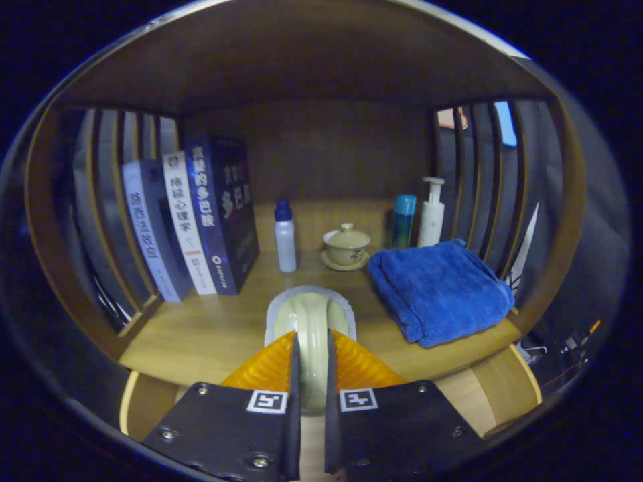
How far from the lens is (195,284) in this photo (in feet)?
0.962

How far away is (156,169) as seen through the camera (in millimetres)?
223

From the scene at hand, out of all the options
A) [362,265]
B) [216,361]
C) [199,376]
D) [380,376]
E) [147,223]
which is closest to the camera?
[380,376]

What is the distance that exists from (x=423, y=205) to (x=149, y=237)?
0.459 metres

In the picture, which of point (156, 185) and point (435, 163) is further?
point (435, 163)

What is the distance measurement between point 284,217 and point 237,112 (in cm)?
26.2

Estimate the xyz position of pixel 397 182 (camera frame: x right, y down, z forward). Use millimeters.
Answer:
(158, -141, 424)

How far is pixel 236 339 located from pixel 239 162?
0.303 m

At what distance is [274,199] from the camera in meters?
0.409

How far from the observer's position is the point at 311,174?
0.399 m

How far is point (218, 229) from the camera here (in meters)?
0.261

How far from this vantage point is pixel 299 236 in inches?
17.48

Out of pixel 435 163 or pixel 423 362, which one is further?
pixel 435 163

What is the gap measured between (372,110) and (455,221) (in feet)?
0.979

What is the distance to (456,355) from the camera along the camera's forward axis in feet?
0.578

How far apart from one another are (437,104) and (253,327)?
0.554 meters

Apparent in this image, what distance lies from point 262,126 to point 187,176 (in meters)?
0.203

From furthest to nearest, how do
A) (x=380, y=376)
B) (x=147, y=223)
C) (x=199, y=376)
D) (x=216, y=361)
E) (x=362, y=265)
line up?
(x=362, y=265)
(x=147, y=223)
(x=216, y=361)
(x=199, y=376)
(x=380, y=376)

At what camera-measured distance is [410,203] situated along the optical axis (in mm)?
356

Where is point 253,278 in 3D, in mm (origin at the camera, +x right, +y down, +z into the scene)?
(-114, 72, 350)

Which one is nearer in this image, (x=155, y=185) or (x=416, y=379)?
(x=416, y=379)

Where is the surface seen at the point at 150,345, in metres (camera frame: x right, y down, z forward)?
(-0.214, 0.148, 0.179)

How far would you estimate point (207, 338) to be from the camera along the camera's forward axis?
214 mm
